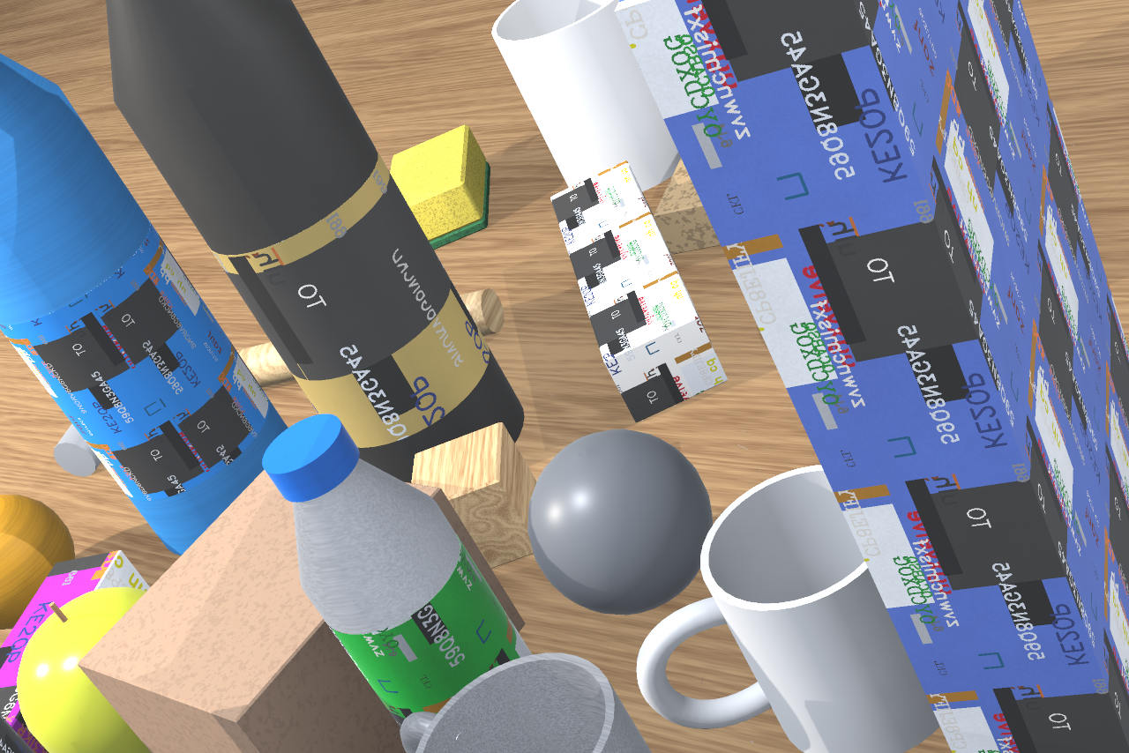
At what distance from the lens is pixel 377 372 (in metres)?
0.74

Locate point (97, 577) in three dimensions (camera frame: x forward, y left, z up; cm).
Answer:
(78.4, 22.6, -9.8)

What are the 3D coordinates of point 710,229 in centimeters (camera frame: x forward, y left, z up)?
(85.2, -7.7, 7.7)

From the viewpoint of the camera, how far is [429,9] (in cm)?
139.3

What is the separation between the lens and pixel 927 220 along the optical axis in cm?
37.5

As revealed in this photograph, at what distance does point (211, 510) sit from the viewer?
818mm

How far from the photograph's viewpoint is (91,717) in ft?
2.20

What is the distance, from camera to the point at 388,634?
554 mm

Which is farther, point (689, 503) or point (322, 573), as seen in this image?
point (689, 503)

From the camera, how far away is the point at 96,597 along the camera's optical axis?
0.70m

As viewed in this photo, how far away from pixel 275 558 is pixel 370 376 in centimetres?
12.1

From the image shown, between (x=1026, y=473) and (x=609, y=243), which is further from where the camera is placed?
(x=609, y=243)

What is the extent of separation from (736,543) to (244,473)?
1.125 ft

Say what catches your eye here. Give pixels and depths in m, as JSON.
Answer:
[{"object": "bottle", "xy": [387, 572], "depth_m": 0.544}, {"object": "mug", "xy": [801, 645], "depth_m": 0.513}]

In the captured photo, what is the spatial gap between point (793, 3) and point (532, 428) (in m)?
0.46

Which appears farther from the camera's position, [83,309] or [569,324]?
[569,324]

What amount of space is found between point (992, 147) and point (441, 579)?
235 mm

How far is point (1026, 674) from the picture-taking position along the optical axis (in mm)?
461
